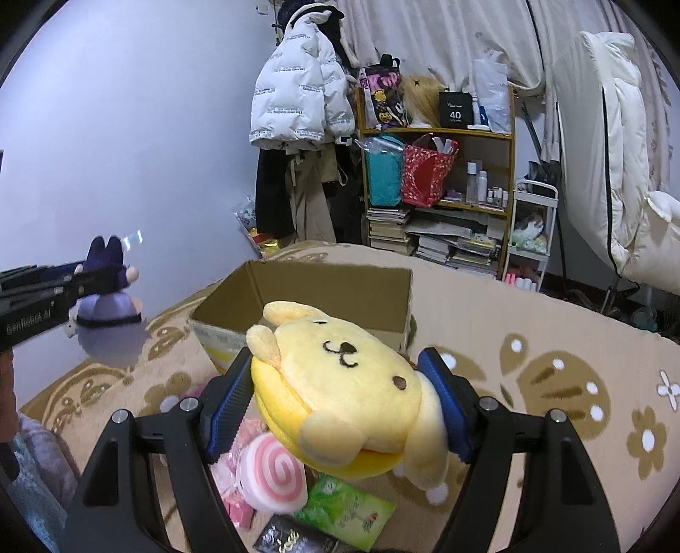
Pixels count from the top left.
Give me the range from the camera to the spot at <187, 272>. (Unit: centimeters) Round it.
120 cm
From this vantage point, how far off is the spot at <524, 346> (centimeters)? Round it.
32 cm
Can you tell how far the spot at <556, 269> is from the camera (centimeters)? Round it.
103 cm
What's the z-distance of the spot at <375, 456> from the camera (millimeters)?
76 mm
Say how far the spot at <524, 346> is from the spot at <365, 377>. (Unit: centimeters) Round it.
37 cm
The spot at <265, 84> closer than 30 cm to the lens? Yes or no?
No
